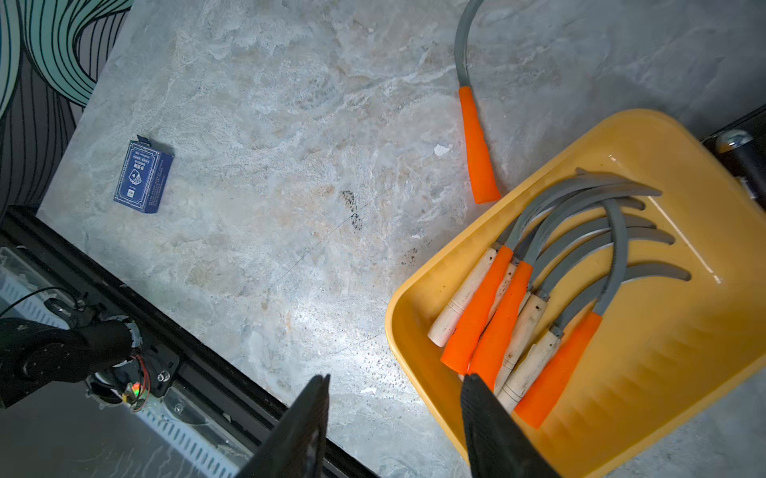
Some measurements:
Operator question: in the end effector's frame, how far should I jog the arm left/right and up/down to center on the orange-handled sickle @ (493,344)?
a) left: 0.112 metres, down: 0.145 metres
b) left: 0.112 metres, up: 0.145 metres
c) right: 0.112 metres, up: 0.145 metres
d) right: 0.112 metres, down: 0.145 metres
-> d)
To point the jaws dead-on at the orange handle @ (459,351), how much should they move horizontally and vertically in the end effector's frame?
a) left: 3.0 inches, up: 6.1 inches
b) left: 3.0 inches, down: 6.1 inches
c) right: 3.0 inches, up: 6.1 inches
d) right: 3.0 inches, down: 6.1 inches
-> d)
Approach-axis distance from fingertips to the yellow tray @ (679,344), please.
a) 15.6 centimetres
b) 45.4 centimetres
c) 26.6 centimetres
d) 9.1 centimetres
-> a)
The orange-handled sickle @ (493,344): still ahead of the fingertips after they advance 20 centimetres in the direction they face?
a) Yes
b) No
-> b)
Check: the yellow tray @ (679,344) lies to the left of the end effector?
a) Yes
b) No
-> b)
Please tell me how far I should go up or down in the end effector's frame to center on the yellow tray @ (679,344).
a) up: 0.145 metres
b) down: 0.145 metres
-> b)
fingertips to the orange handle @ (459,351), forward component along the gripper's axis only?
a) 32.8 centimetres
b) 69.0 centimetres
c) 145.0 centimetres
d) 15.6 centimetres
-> d)
